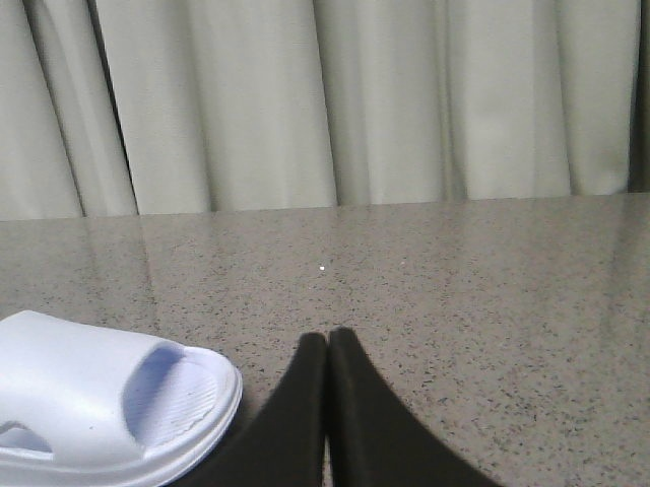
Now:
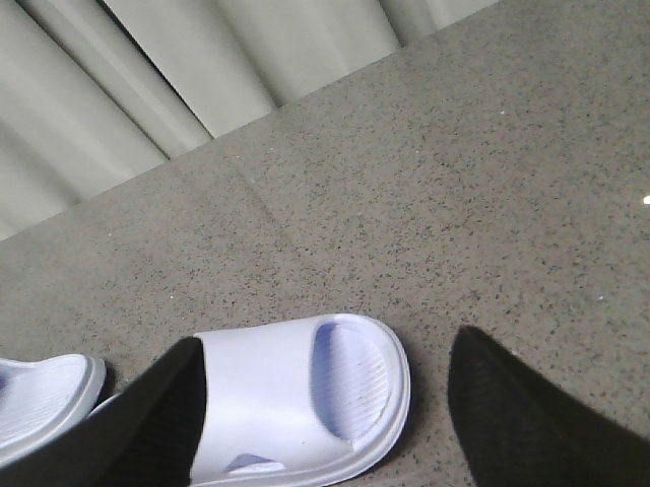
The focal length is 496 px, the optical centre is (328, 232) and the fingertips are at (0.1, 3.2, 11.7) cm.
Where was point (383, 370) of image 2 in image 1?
[212, 396]
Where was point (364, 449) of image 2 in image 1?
[154, 460]
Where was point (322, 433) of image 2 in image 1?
[117, 425]
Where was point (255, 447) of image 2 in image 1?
[33, 417]
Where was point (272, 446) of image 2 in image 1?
[54, 421]
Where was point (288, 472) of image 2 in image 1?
[56, 467]
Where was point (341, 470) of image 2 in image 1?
[118, 483]
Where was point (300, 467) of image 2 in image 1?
[71, 462]
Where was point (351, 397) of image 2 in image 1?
[167, 420]
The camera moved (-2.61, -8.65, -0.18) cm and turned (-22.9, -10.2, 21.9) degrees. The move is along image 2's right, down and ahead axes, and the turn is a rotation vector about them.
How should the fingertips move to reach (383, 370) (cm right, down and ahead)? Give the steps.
Same point in image 1: (212, 396)
Lens distortion: small
With the camera's turn undone = (212, 396) rotated by (22.9, 10.2, -21.9) degrees = (333, 208)
Parallax in y = 208 - 370 = -162 px
Pixels from centre = 208 - 232 = -24 px
Depth = (focal length * move down - pixels from centre * move ahead) / parallax = (496 * (-8.65) - (-24) * (-0.18)) / (-162) = (-4290.4 - 4.32) / (-162) = -4294.72 / (-162) = 26.5 cm
Right of the camera = (x - centre x) * depth / focal length = (383 - 328) * 26.5 / 496 = 2.9 cm
Down from the camera = (y - centre y) * depth / focal length = (370 - 232) * 26.5 / 496 = 7.4 cm
From the fingertips = (right, down, depth) - fingertips = (2.9, 7.4, 26.5) - (0.1, 3.2, 11.7) = (2.8, 4.2, 14.8) cm
Between the fingers? no
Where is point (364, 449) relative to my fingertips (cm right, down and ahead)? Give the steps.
Same point in image 1: (154, 460)
Lens distortion: small
With the camera's turn undone = (154, 460) rotated by (22.9, 10.2, -21.9) degrees = (309, 273)
Parallax in y = 273 - 449 = -176 px
Pixels from centre = 273 - 232 = 41 px
Depth = (focal length * move down - pixels from centre * move ahead) / parallax = (496 * (-8.65) - 41 * (-0.18)) / (-176) = (-4290.4 - (-7.38)) / (-176) = -4283.02 / (-176) = 24.3 cm
Right of the camera = (x - centre x) * depth / focal length = (364 - 328) * 24.3 / 496 = 1.8 cm
Down from the camera = (y - centre y) * depth / focal length = (449 - 232) * 24.3 / 496 = 10.6 cm
From the fingertips = (right, down, depth) - fingertips = (1.8, 10.6, 24.3) - (0.1, 3.2, 11.7) = (1.7, 7.4, 12.6) cm
Between the fingers? no
